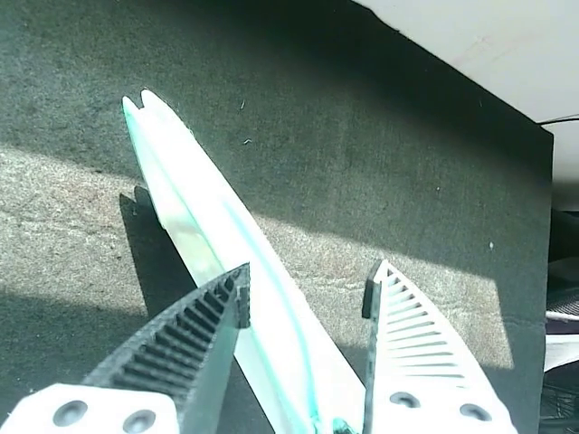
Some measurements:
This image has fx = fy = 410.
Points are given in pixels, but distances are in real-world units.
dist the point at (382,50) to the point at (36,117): 36.8 cm
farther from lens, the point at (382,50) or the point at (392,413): The point at (382,50)
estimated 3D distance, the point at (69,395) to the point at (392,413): 5.9 cm
